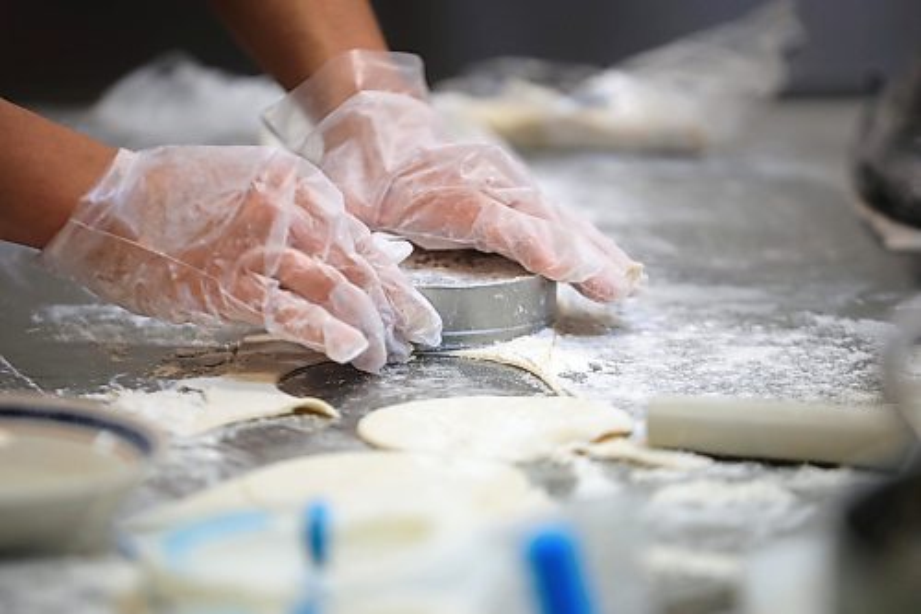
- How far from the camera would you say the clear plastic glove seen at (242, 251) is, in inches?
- 37.9 in
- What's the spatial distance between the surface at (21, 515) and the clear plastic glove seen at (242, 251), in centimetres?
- 23.0 cm
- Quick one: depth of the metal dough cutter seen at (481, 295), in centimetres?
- 101.6 cm
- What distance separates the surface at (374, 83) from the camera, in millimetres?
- 1127 mm
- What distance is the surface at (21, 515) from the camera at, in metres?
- 0.763 m
